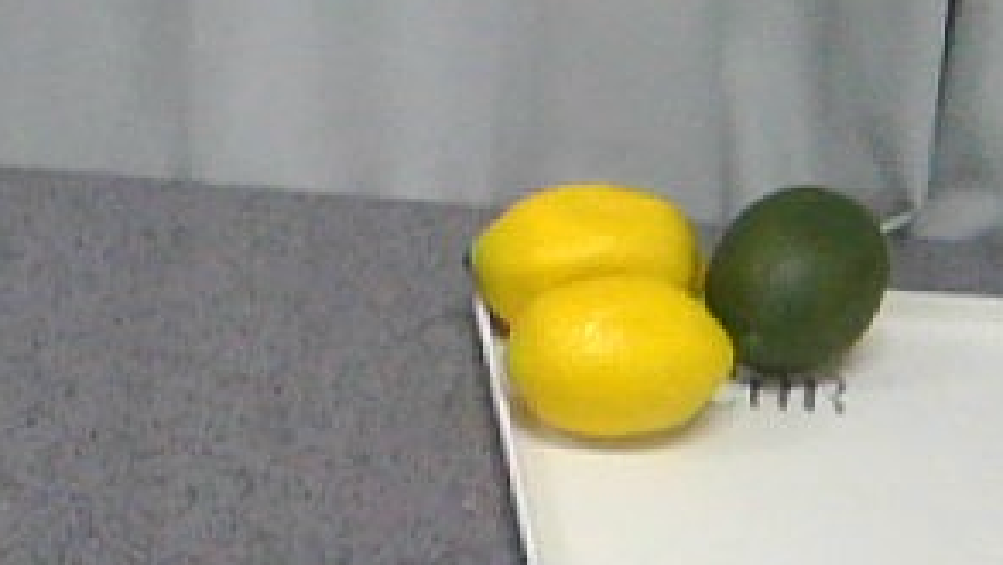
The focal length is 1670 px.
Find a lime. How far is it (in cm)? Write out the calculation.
Location: (799, 258)
Edge pixels: (797, 190), (797, 371)
Size in pixels = 371 − 190 = 181 px
Actual size ≈ 7.0 cm
Distance from the camera = focal length × actual size ÷ size in pixels = 1670 × 7.0 ÷ 181 = 64.6 cm
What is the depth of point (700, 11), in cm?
73.9
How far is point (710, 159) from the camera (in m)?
0.78
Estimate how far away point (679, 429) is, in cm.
61.9
